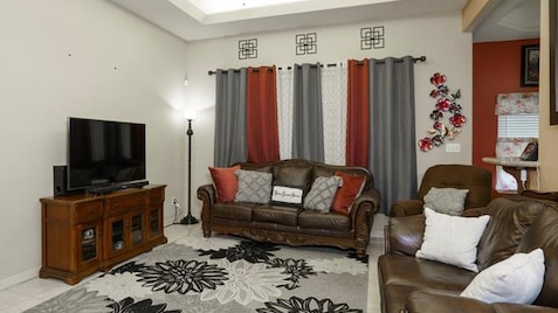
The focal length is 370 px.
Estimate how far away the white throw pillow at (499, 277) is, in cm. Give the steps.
Opposite edges: (461, 292), (540, 292)
Physical size: about 31.3 cm
Size in the image = 540 - 461 = 79 px
Depth = focal length * physical size / size in the image = 370 * 31.3 / 79 = 146.6 cm
